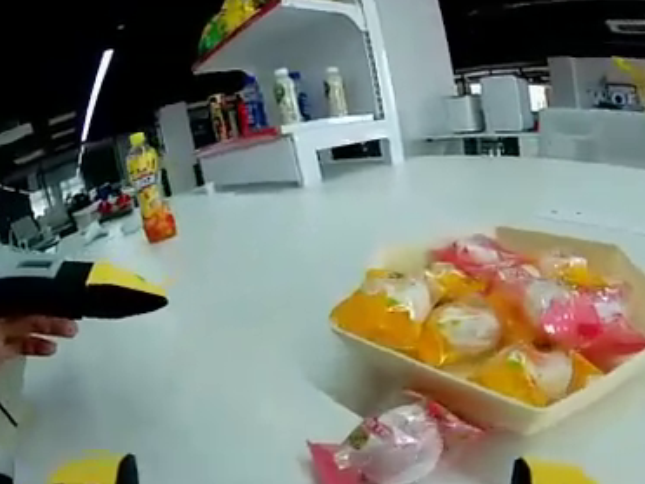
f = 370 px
**How far does the camera sit from the surface at (364, 443)?**
12.4 centimeters

**Based on this photo, what's the distance between the surface at (421, 228) and the surface at (364, 443)?**
34.0 centimeters

**Tell me how far into the scene the surface at (181, 359) sits, measured from the camera.**
24.3 centimeters

